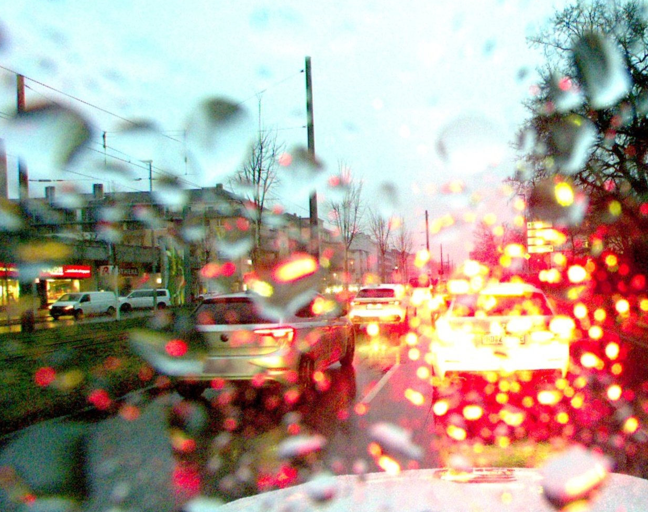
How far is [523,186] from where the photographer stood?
2864cm

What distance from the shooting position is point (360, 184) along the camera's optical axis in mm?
25525

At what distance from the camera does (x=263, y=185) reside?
51.7 feet

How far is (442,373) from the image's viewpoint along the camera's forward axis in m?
6.00

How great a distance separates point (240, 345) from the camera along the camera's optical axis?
674 centimetres

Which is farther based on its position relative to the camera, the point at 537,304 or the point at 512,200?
the point at 512,200

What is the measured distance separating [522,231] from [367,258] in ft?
95.0

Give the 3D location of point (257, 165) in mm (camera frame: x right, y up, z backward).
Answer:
(-1624, 2439, -15116)

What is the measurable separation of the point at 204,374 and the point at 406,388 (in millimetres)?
2470

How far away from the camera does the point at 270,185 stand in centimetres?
1550

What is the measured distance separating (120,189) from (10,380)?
1970 centimetres

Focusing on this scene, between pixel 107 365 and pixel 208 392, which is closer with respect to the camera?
pixel 208 392

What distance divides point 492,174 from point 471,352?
100ft

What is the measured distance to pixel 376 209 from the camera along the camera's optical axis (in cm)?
3515

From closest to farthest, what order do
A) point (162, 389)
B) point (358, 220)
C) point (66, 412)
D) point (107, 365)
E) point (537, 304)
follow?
point (537, 304) < point (66, 412) < point (162, 389) < point (107, 365) < point (358, 220)

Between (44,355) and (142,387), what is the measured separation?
6.21 meters

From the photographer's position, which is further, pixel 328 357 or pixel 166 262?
pixel 166 262

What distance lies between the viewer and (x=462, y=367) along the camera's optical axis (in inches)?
232

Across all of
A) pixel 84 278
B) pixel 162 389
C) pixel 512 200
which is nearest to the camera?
pixel 162 389

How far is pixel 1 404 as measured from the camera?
7212 millimetres

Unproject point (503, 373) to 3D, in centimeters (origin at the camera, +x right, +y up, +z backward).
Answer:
(214, -139, -576)

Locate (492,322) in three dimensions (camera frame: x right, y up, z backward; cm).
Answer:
(204, -79, -589)

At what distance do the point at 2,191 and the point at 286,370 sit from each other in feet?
260
